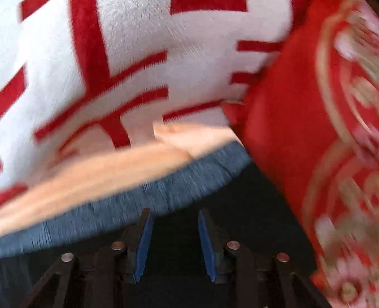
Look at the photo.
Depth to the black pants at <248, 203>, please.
13.3 centimetres

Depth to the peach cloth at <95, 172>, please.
15.0 centimetres

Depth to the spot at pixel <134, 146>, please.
16.2 centimetres

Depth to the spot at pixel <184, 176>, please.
14.7 centimetres

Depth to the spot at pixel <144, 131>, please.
16.2 centimetres

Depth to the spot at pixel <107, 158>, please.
15.7 centimetres

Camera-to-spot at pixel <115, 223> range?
12.6 centimetres

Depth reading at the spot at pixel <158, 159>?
15.6 centimetres

